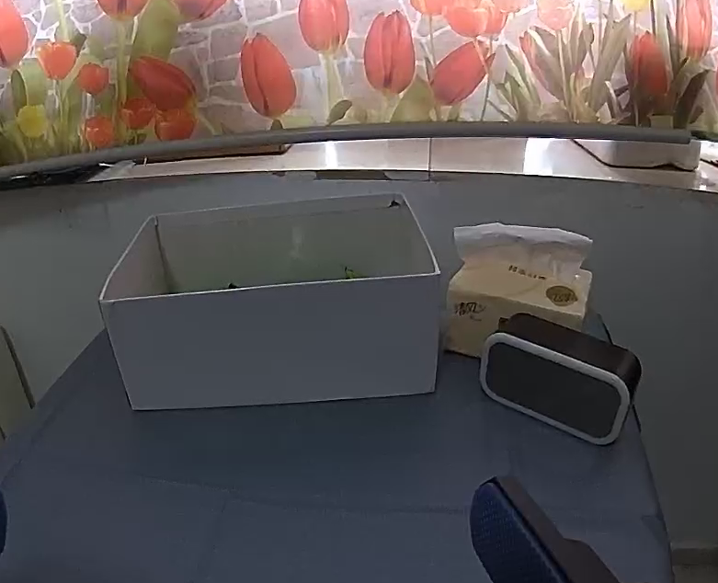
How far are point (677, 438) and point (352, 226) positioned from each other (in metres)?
0.625

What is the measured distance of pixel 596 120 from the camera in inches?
25.00

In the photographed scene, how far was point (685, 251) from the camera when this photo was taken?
660 mm

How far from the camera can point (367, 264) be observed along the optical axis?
0.660 metres

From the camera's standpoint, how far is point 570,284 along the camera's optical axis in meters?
0.512

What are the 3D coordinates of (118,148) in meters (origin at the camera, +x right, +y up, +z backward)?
(-0.304, 0.190, -0.667)

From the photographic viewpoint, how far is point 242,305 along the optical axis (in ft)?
1.476

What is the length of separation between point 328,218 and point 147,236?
203 millimetres

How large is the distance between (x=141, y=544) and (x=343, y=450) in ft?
0.585

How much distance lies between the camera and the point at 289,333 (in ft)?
1.530

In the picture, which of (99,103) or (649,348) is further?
(649,348)

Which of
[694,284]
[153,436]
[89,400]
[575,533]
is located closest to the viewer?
[575,533]

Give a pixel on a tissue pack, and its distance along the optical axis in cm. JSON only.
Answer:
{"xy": [518, 297], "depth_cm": 50.8}

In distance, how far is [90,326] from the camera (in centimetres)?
86.1

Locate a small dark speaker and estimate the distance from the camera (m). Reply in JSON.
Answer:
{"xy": [561, 388], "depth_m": 0.446}

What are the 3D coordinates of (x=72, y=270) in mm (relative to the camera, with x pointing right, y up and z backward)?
(-451, 37, -814)

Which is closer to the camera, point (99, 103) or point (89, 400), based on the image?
point (89, 400)

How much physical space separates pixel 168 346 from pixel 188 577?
20.1cm

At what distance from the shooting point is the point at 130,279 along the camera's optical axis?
0.518 meters
